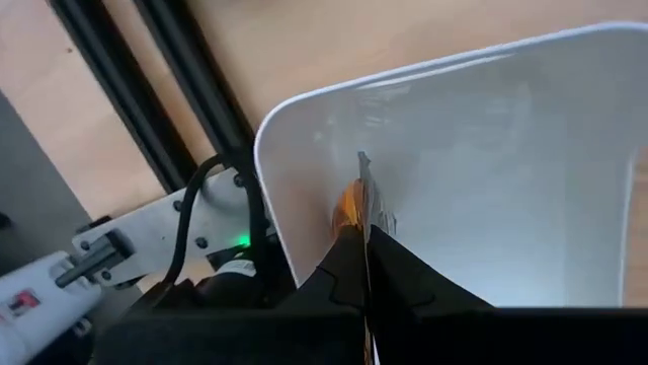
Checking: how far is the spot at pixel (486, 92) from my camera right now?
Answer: approx. 169 mm
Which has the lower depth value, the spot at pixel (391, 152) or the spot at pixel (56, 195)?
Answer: the spot at pixel (391, 152)
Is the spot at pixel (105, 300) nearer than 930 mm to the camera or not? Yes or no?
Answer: no
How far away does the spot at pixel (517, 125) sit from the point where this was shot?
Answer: approx. 172 mm
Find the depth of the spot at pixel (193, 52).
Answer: approx. 191 mm
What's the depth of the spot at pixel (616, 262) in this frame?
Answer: approx. 184 mm
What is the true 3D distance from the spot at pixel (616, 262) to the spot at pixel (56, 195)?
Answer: approx. 1867 mm
